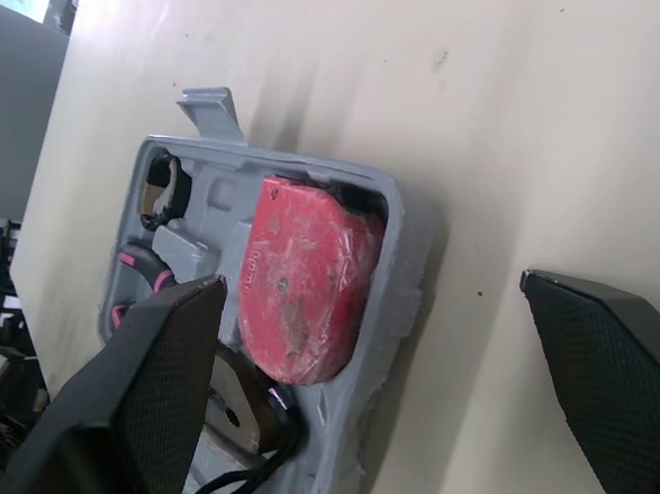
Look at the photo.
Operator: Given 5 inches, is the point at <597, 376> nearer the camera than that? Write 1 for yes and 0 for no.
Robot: 1
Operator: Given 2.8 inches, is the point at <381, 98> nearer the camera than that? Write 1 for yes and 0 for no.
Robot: 0
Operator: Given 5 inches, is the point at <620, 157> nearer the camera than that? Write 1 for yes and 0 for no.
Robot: 1
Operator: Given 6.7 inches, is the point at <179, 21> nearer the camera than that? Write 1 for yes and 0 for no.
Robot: 0
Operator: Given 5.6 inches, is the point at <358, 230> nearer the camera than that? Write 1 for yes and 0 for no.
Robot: 1
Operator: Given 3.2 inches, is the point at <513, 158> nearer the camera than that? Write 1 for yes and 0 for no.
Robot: 0
